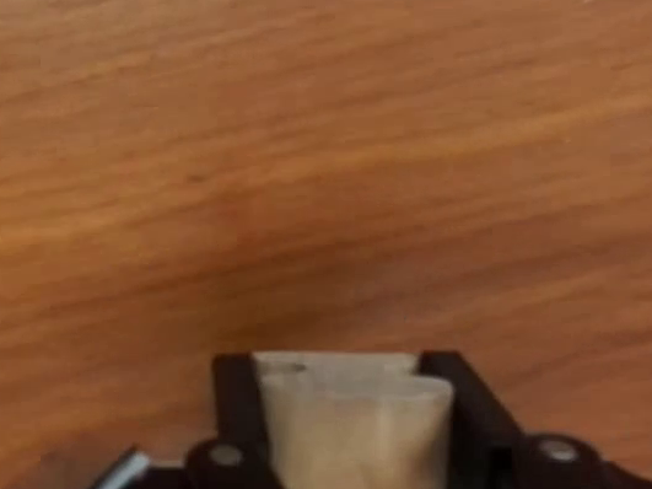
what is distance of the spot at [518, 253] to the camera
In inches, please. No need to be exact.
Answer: 8 inches or so.
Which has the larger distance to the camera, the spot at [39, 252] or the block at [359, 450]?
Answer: The spot at [39, 252] is farther.
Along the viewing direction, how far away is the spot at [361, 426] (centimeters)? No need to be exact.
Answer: It's about 14 centimeters away.
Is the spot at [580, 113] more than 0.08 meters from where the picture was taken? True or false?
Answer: True.
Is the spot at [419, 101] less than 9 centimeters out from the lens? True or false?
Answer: False.
